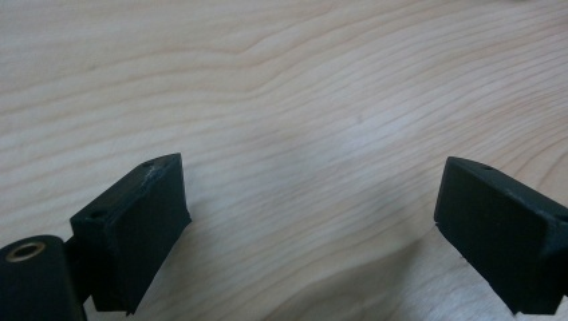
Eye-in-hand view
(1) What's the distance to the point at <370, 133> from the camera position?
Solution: 125 mm
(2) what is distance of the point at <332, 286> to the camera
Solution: 95 mm
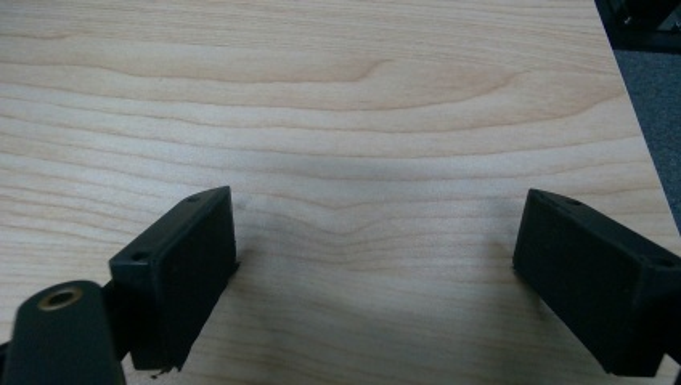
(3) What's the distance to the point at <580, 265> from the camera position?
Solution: 69 mm
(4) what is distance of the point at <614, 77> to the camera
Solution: 135 mm
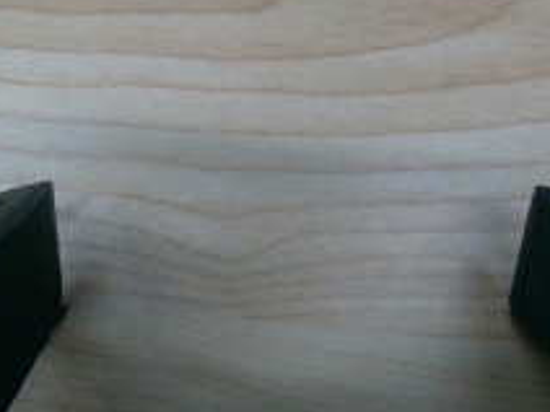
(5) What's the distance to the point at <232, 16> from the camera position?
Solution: 132 mm
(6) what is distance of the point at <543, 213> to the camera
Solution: 85 mm
